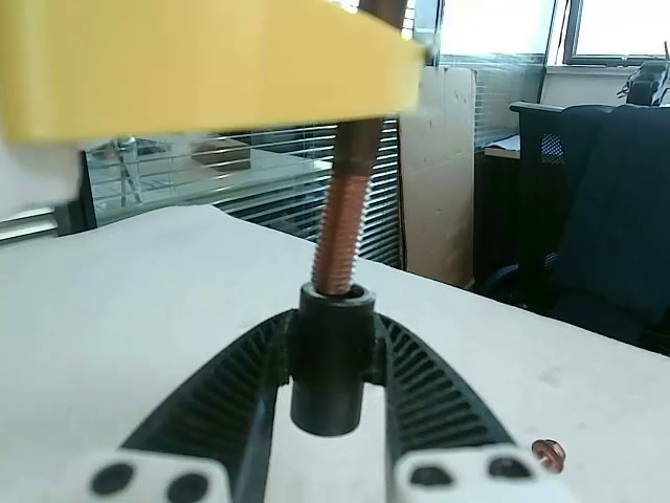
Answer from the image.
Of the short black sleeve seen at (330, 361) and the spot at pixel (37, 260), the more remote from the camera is the spot at pixel (37, 260).
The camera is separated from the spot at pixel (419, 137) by one thousand two hundred thirty-nine millimetres.
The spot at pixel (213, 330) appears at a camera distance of four hundred twenty-four millimetres.
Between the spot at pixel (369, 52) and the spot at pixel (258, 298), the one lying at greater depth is the spot at pixel (258, 298).
